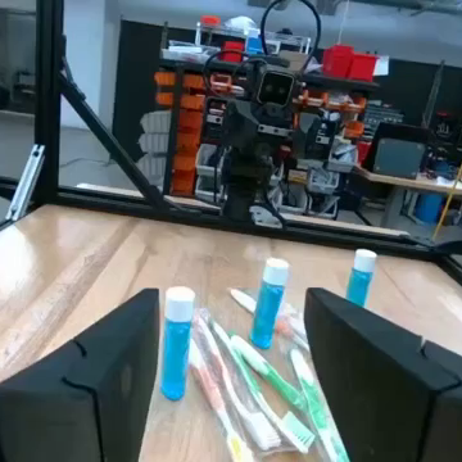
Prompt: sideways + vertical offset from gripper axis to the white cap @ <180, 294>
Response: Left by 2 cm and down by 10 cm.

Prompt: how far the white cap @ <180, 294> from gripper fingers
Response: 22 cm.

